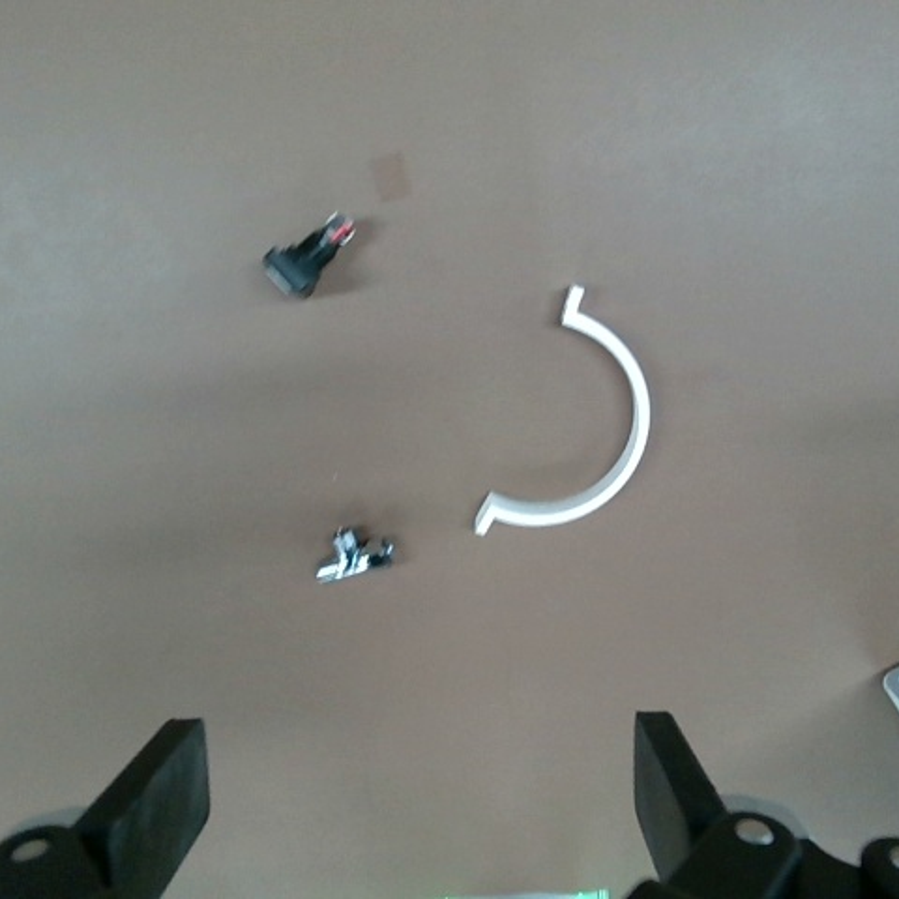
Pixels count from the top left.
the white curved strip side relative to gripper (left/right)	right
